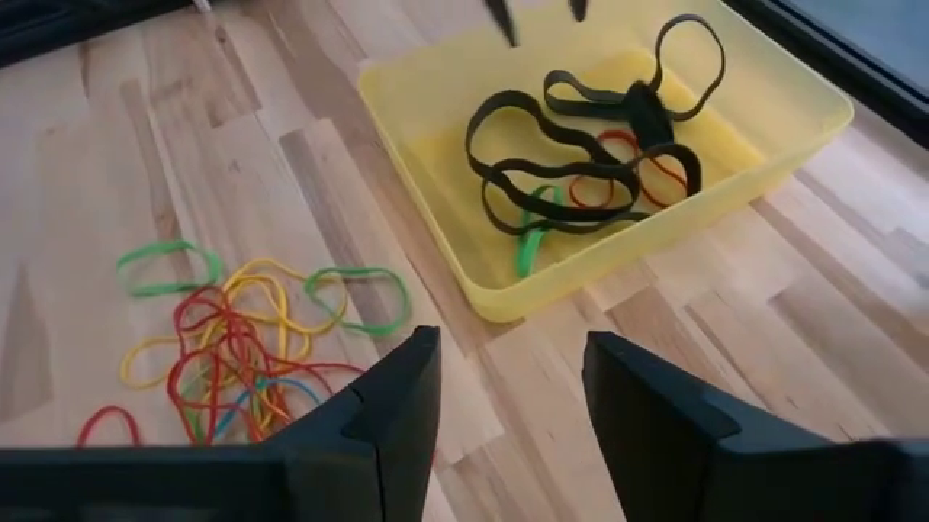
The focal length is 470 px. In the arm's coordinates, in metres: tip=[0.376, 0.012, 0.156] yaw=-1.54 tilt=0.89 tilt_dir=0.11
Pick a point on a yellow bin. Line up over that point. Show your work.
Yellow bin: at (775, 113)
Going straight down, the gripper lands at: (525, 450)
Offset right in the picture ≈ 0.185 m
Offset up in the picture ≈ 0.213 m
Picture right, in the arm's axes = (cos(yaw), sin(yaw)) = (cos(-1.54), sin(-1.54)) = (0.031, -1.000)
Picture up, in the arm's axes = (-sin(yaw), cos(yaw)) = (1.000, 0.031)
Move = offset right · picture right + offset up · picture up = 0.185 · (0.031, -1.000) + 0.213 · (1.000, 0.031) = (0.219, -0.178) m
New position = tip + move = (0.376, 0.012) + (0.219, -0.178) = (0.595, -0.166) m
Distance to move = √(0.219² + (-0.178)²) = 0.282 m
Already lined up (within 0.02 m)? 0.282 ≥ 0.02, so no
